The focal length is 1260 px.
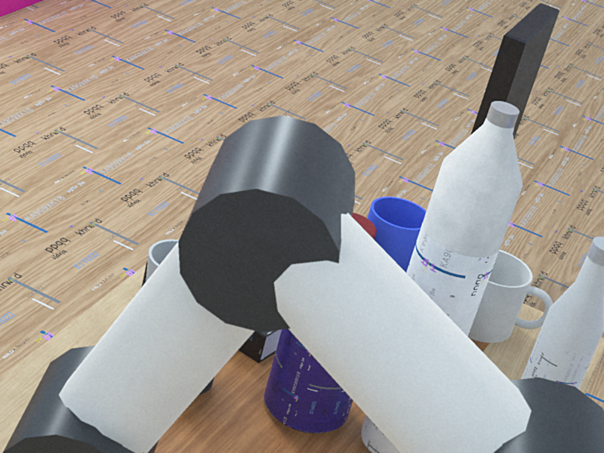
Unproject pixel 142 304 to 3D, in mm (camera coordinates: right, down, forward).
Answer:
(-110, 54, 869)

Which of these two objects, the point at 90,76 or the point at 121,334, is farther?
the point at 90,76

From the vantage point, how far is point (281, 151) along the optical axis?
82.1 cm

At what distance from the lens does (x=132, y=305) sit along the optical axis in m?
0.881

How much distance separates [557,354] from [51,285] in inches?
62.01

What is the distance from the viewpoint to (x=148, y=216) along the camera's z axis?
2.994 meters

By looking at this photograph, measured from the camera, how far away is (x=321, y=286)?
2.578ft

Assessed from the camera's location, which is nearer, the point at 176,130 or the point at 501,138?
the point at 501,138

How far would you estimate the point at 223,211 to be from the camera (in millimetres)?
782

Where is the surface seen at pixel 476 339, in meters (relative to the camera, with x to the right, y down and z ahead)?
(0.206, 0.133, 1.488)

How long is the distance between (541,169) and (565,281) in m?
0.630

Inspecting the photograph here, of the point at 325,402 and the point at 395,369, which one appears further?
the point at 325,402

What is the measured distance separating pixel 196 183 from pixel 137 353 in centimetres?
232.9

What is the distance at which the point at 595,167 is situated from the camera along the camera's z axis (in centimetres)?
384.2

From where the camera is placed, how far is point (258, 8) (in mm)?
4339

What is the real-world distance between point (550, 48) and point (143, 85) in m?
1.772

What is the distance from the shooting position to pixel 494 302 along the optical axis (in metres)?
1.461
